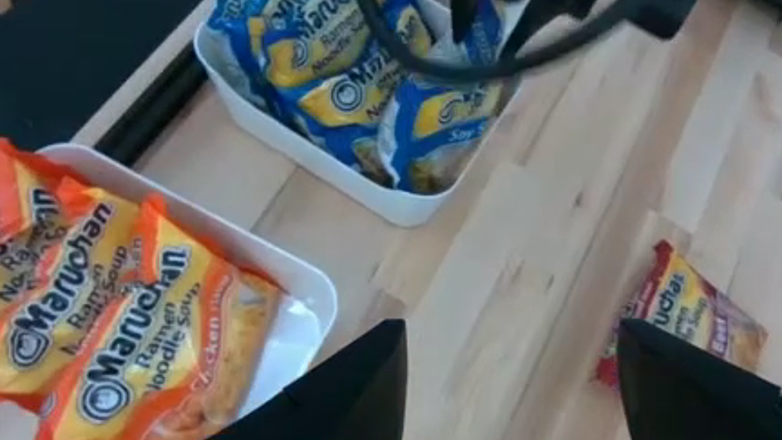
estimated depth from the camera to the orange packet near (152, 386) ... 30 cm
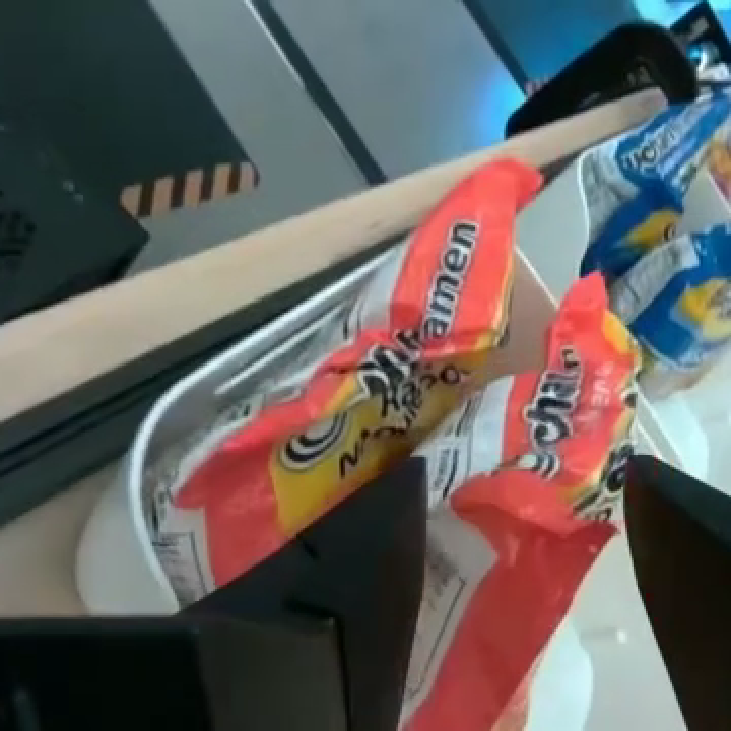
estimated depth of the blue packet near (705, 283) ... 26 cm
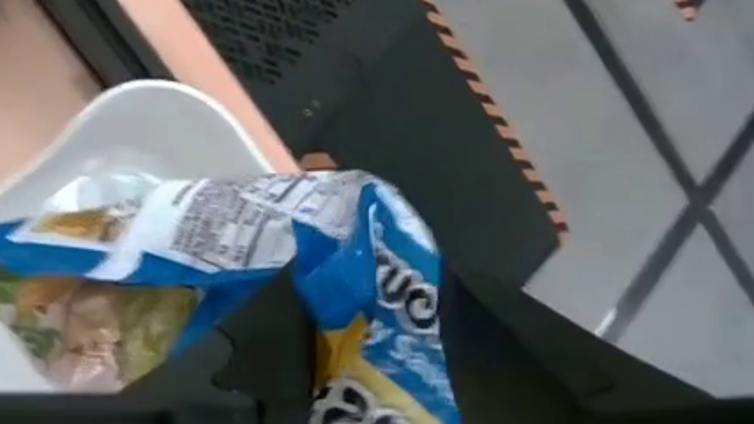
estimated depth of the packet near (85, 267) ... 11 cm
